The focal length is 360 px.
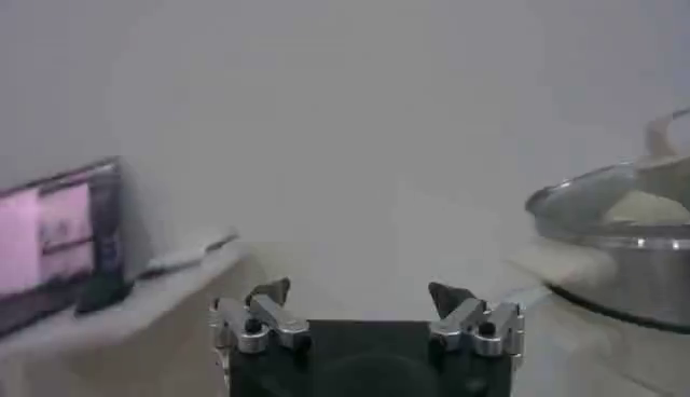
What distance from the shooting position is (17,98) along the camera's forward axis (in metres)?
0.812

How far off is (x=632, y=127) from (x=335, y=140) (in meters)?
0.507

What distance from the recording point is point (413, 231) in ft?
2.244

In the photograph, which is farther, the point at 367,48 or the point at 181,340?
the point at 181,340

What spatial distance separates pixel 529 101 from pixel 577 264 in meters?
0.447

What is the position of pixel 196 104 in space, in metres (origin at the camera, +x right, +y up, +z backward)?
(-0.304, 0.198, -0.740)

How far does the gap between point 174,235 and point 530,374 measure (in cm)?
70.2

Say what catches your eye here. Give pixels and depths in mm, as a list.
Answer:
- steamer [619,254]: 246 mm

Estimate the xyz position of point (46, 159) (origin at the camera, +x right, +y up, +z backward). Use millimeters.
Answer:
(-680, 92, -812)

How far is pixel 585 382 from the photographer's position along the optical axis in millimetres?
320

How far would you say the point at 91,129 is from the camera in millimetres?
787

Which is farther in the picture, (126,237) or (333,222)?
(126,237)

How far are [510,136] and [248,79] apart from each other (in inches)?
20.18

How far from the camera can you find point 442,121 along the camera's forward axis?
65.2 centimetres

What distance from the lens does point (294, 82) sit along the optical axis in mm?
698

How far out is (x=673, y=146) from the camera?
1.900 ft

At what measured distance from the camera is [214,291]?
763mm

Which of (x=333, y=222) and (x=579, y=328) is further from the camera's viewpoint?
(x=333, y=222)
